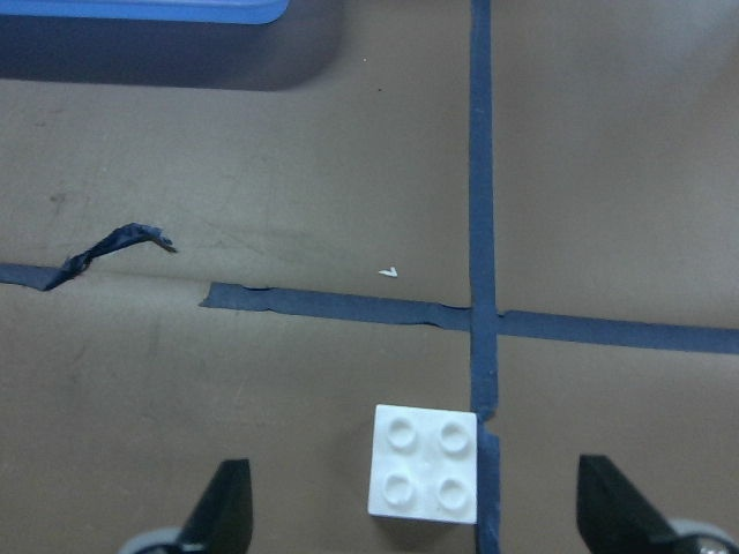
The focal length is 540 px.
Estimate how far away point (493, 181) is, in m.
0.227
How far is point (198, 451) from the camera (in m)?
0.180
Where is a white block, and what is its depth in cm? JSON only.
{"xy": [424, 449], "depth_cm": 16.4}
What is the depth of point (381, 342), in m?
0.198
